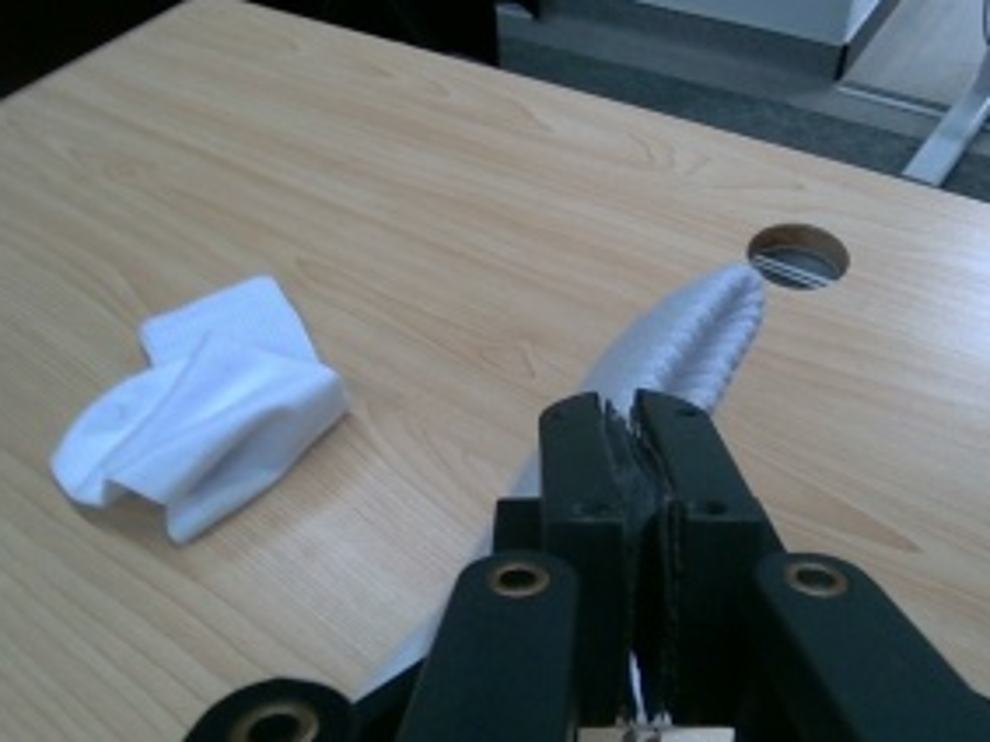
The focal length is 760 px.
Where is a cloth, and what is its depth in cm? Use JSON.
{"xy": [204, 425], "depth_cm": 29.1}
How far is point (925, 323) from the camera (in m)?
0.349
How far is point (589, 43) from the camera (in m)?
1.751
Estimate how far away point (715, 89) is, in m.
1.599
